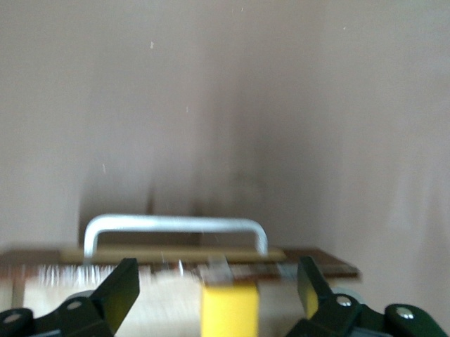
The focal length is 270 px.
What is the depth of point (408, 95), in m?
0.466
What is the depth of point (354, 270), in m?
0.250
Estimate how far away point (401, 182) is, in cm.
46.6
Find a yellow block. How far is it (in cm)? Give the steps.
Location: (228, 311)
Edge pixels: (200, 309), (258, 309)
Size in pixels = 258 - 200 = 58 px
Real size ≈ 5.4 cm
Depth = focal length · real size / size in pixels = 270 · 5.4 / 58 = 25.1 cm
